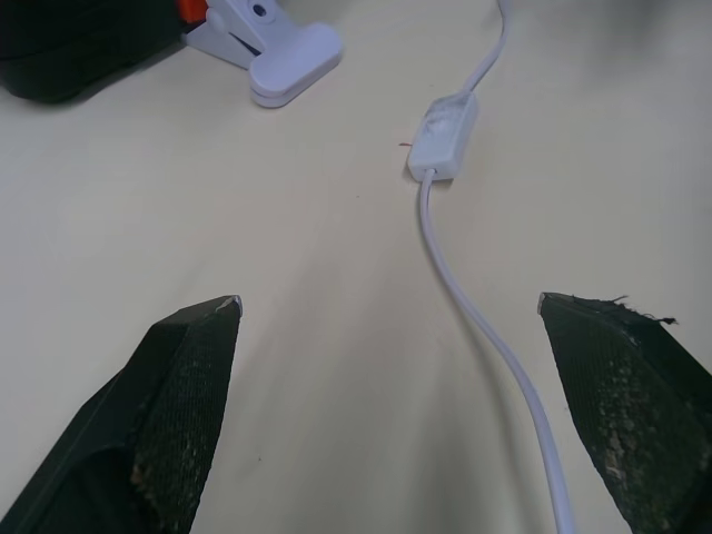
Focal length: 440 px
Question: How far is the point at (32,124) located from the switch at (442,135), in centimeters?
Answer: 23.4

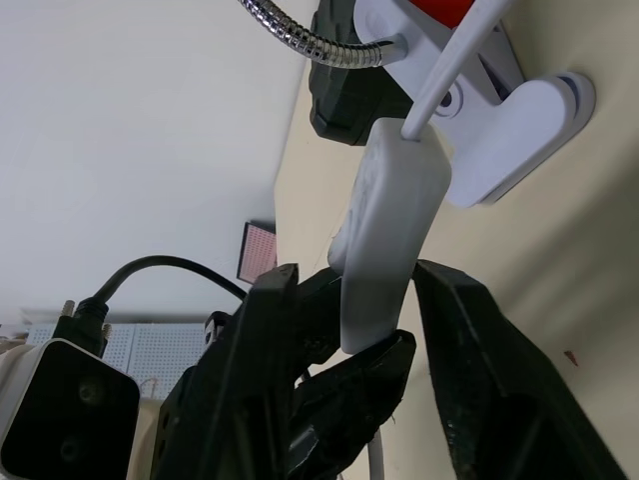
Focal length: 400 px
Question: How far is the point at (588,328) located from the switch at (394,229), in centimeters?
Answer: 9.5

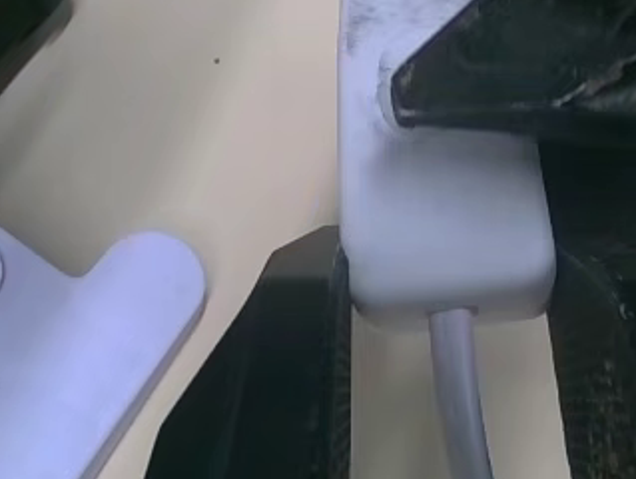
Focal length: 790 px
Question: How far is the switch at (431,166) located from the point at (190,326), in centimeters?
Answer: 12.1

